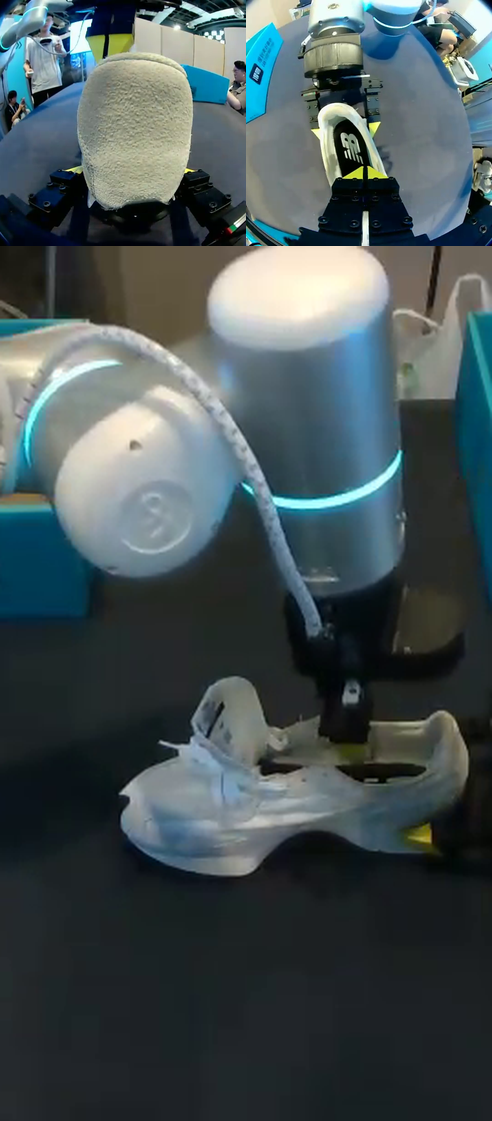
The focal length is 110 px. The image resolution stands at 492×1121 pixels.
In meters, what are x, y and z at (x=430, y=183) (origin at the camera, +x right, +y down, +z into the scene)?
(0.162, 0.157, 0.218)

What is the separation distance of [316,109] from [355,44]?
0.120 m

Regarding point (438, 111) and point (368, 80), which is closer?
point (368, 80)

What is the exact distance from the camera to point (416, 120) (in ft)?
0.805

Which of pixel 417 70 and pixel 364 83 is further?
pixel 417 70

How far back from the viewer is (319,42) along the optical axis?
86 mm

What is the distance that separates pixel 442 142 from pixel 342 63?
0.294m

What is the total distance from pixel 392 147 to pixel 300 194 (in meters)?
0.248

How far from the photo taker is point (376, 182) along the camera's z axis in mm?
82

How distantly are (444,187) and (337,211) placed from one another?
32.7 centimetres

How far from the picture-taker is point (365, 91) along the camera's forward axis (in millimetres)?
165

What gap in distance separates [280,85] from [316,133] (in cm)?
21.7

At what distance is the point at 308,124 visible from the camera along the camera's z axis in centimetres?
21.6

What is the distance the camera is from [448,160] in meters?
0.236

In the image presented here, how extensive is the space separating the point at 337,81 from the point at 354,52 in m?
0.070

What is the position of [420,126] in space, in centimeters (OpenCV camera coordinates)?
(12.7, 0.8, 24.4)

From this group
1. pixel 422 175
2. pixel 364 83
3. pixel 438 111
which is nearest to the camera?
pixel 364 83

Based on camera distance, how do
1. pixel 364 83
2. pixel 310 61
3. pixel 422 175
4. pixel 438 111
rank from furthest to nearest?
1. pixel 438 111
2. pixel 422 175
3. pixel 364 83
4. pixel 310 61

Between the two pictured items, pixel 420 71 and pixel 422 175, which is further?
pixel 420 71

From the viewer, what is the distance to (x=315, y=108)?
163 millimetres

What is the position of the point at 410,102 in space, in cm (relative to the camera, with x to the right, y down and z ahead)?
(10.2, -5.2, 25.3)

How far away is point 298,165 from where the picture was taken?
0.641ft

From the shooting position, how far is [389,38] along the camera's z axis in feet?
0.888
